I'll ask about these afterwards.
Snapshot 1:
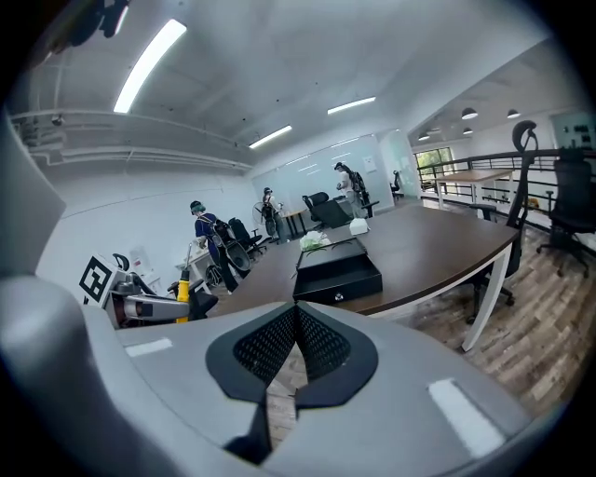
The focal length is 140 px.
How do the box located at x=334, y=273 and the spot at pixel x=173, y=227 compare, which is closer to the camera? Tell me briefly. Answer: Looks like the box located at x=334, y=273.
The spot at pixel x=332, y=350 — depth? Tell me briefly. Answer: The camera is 0.06 m from the spot at pixel x=332, y=350.
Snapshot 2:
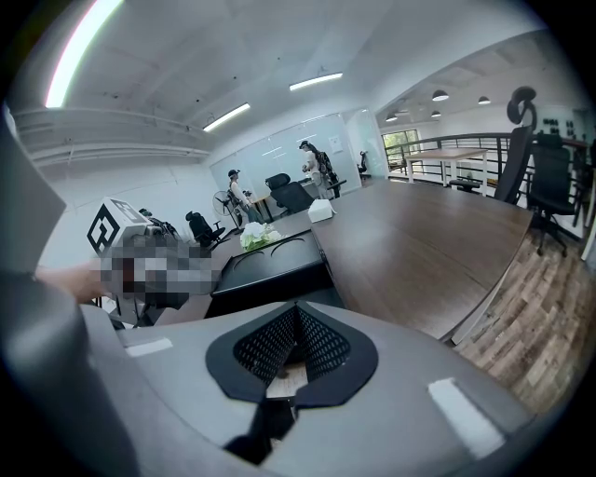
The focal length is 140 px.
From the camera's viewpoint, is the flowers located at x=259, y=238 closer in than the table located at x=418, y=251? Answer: No.
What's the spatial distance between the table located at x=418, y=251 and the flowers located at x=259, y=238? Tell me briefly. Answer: It comes to 0.44 m.
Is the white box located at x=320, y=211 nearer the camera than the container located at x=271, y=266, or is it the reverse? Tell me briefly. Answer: Closer: the container
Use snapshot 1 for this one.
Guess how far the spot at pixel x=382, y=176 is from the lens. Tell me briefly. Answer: Looks like 3.58 m.
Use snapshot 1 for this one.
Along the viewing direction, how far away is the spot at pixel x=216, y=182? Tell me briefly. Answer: Around 3.44 m.
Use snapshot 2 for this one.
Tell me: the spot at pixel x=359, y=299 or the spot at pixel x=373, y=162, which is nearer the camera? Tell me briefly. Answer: The spot at pixel x=359, y=299 is closer.
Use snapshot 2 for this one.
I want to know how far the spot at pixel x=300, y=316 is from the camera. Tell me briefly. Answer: I'd estimate 0.10 m.
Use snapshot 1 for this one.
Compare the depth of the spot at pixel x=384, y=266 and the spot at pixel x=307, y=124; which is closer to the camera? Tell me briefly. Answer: Looks like the spot at pixel x=384, y=266.
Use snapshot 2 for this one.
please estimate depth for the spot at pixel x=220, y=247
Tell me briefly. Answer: Its depth is about 0.79 m.
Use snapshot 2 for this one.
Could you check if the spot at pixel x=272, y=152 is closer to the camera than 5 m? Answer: Yes.
